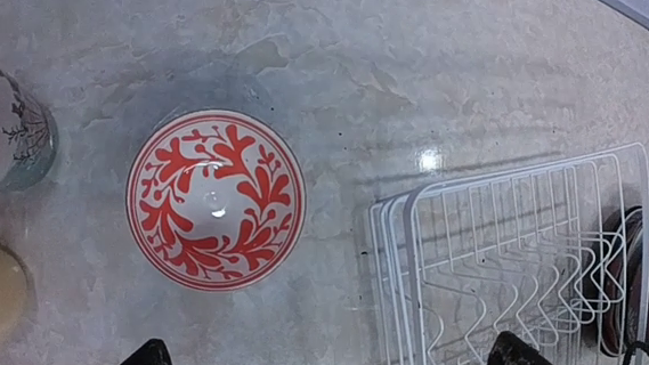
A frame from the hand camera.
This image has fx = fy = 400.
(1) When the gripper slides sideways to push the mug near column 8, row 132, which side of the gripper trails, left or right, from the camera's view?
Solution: right
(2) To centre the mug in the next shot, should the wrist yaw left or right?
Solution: left
